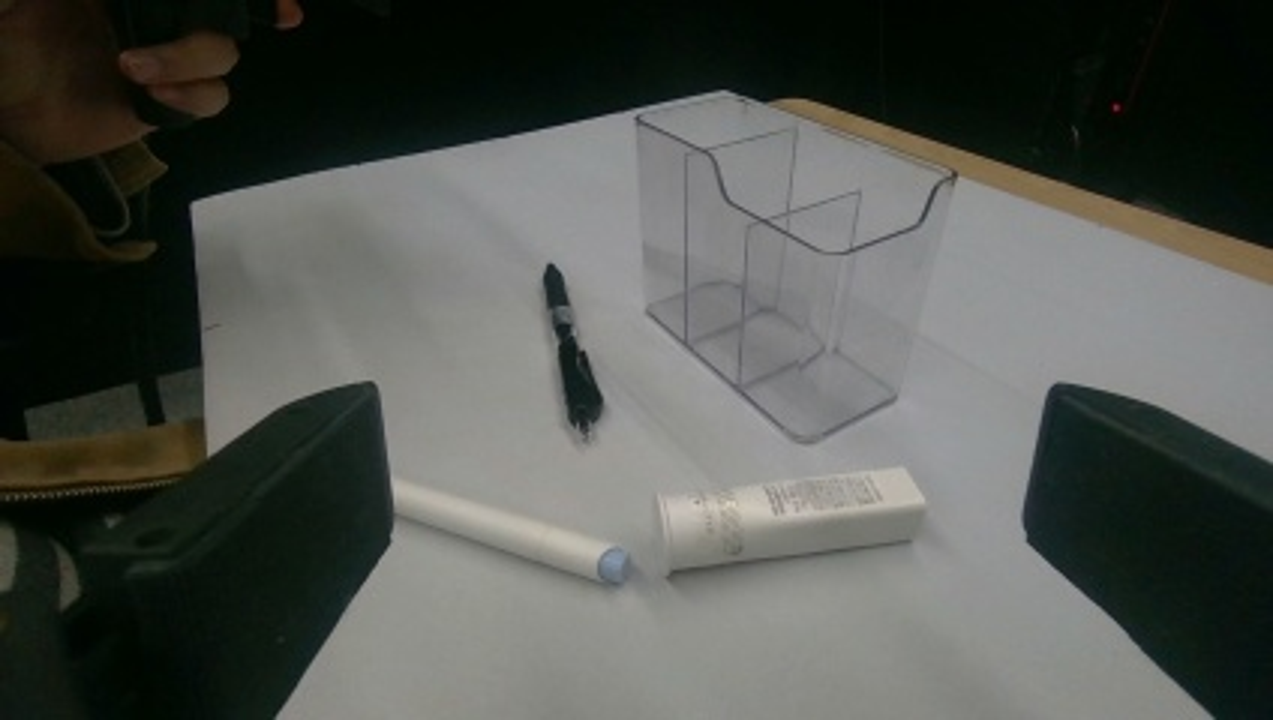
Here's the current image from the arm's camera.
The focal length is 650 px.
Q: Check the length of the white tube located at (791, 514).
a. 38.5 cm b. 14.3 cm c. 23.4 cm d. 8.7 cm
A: d
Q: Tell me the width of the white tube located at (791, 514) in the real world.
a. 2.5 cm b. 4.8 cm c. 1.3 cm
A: a
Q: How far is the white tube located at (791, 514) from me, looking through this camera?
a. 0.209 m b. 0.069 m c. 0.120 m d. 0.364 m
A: a
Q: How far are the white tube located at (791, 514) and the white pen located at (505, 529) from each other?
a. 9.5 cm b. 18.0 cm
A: a
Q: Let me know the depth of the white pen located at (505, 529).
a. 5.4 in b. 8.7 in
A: b
